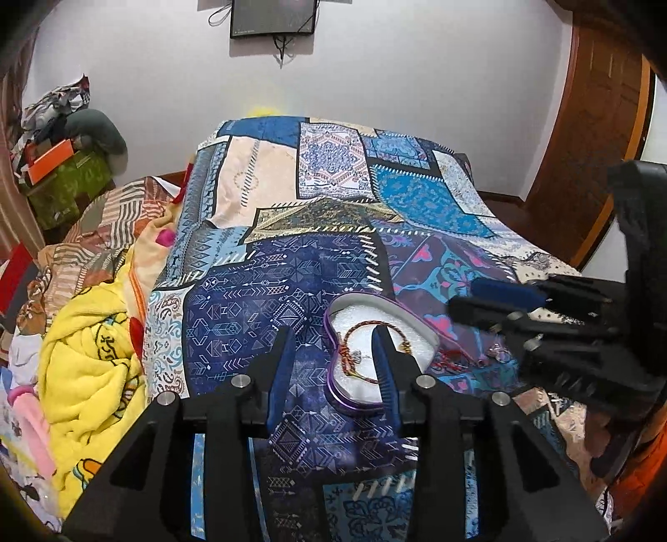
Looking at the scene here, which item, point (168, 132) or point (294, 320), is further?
point (168, 132)

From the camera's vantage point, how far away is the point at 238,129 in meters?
0.54

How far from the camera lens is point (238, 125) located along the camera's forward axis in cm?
55.5

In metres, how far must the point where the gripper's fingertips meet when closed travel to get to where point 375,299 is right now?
0.10

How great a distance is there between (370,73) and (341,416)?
144.8 cm

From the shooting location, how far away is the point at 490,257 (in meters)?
0.33

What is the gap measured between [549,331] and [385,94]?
145.8 centimetres

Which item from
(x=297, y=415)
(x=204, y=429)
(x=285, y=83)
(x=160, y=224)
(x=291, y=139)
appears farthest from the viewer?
(x=285, y=83)

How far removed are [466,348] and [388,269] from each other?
12.1cm

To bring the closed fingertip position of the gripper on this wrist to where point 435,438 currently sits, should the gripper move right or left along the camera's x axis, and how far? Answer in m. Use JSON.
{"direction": "right", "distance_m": 0.027}

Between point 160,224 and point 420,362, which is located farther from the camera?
point 160,224

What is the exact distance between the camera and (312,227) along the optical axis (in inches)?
12.29

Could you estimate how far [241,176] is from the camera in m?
0.47

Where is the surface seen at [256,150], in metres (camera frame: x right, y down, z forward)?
(-0.178, -0.267, 0.518)

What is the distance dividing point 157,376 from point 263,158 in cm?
48.1

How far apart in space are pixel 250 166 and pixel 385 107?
1.09 metres

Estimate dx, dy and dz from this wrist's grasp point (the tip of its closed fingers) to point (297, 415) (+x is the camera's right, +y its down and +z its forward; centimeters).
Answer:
(-2.8, 7.8, 4.3)

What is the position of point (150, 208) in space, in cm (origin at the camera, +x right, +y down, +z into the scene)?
(-59.8, -19.6, 66.0)

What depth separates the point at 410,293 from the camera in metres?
0.26

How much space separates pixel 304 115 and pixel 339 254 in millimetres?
1226

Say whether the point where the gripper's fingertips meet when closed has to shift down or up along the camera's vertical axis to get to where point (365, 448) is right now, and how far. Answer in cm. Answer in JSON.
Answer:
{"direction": "down", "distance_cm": 9.8}

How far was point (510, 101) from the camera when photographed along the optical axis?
116.5cm

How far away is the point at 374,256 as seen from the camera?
0.907 feet

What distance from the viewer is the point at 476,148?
1.45 meters

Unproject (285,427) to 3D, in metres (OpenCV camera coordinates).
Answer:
(-0.037, 0.121, 0.166)

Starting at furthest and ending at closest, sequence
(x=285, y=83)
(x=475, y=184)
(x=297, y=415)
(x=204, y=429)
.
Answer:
(x=475, y=184), (x=285, y=83), (x=297, y=415), (x=204, y=429)

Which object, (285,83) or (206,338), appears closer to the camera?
(206,338)
